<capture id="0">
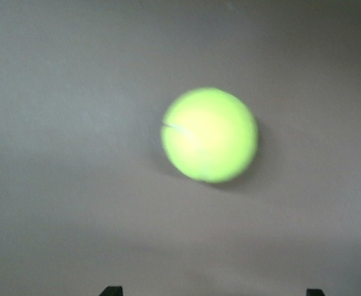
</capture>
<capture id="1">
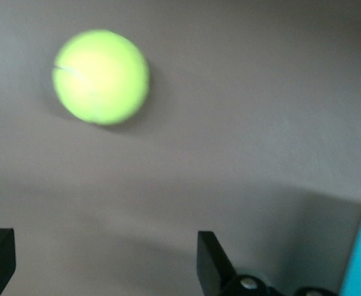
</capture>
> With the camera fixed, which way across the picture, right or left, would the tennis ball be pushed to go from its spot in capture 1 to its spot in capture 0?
Right.
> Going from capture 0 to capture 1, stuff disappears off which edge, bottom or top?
Top.
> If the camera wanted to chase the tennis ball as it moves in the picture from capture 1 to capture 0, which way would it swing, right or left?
Right.
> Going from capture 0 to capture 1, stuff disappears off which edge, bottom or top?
Top.
